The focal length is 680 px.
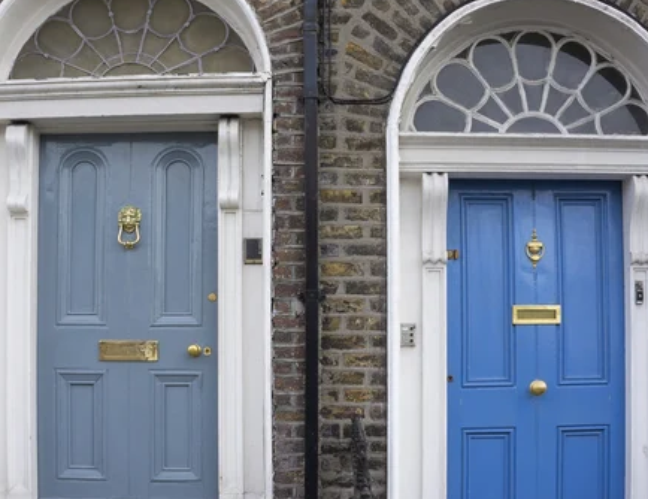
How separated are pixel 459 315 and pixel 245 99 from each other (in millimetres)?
1689

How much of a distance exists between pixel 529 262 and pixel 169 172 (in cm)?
212

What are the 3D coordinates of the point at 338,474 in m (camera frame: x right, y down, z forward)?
(0.07, 1.18, 3.55)

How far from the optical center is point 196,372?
3781mm

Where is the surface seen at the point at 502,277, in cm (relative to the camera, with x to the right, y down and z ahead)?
(102, 16, 390)

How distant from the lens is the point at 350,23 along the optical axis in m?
3.70

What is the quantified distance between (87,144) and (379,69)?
1711mm

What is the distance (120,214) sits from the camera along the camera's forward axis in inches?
152

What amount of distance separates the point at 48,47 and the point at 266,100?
140 centimetres

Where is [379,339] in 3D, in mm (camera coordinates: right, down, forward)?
(296, 477, 3580)

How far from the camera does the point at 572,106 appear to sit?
12.9ft

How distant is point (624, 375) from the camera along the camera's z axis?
3878 mm

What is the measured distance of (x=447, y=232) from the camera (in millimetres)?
3895

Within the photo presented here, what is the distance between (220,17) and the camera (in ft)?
12.9

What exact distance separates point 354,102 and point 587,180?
144cm

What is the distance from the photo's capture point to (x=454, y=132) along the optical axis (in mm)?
3857

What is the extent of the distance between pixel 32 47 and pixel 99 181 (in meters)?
0.89

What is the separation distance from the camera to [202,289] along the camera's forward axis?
3.81m
